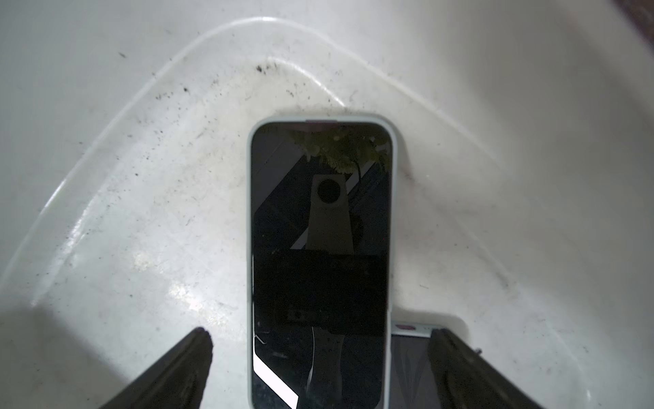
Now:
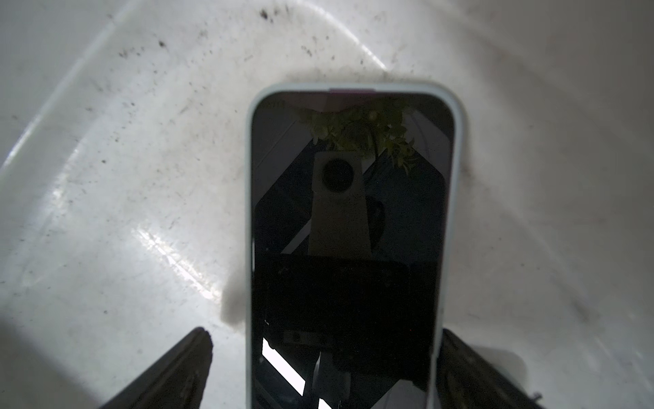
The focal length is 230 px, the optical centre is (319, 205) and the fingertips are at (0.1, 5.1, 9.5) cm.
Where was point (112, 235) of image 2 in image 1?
[140, 232]
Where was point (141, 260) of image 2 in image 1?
[162, 251]
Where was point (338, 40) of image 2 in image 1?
[312, 85]
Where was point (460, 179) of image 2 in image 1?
[402, 182]
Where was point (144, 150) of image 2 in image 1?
[169, 165]
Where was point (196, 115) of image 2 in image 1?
[209, 139]
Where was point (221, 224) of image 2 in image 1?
[227, 220]
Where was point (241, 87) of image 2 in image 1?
[243, 118]
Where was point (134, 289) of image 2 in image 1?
[155, 275]
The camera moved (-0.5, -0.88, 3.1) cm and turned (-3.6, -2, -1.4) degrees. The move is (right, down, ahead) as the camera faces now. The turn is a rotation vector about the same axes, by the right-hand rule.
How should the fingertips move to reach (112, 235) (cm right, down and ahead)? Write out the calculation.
In image 1: (140, 232)
Lens distortion: small
With the camera's turn undone = (140, 232) rotated by (3.6, 2, 1.4) degrees = (153, 213)
Parallax in x = 153 - 112 = 41 px
Pixels from centre = 153 - 319 = -166 px
Depth = (focal length * move right - pixels from centre * move ahead) / parallax = (230 * (-0.5) - (-166) * 3.1) / 41 = (-115 - (-514.6)) / 41 = 399.6 / 41 = 9.7 cm
Right of the camera = (x - centre x) * depth / focal length = (112 - 319) * 9.7 / 230 = -8.7 cm
Down from the camera = (y - centre y) * depth / focal length = (235 - 205) * 9.7 / 230 = 1.3 cm
From the fingertips = (right, down, depth) - fingertips = (-8.7, 1.3, 9.7) - (0.1, 5.1, 9.5) = (-8.8, -3.8, 0.2) cm
Between the fingers? no
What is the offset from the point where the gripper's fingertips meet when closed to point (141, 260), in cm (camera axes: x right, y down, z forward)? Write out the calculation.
In image 1: (162, 251)
Lens distortion: small
With the camera's turn undone = (162, 251) rotated by (3.6, 2, 1.4) degrees = (174, 232)
Parallax in x = 174 - 141 = 33 px
Pixels from centre = 174 - 319 = -145 px
Depth = (focal length * move right - pixels from centre * move ahead) / parallax = (230 * (-0.5) - (-145) * 3.1) / 33 = (-115 - (-449.5)) / 33 = 334.5 / 33 = 10.1 cm
Right of the camera ~ -7.8 cm
Down from the camera ~ 2.2 cm
From the fingertips = (right, down, depth) - fingertips = (-7.8, 2.2, 10.1) - (0.1, 5.1, 9.5) = (-7.9, -2.9, 0.6) cm
Between the fingers? no
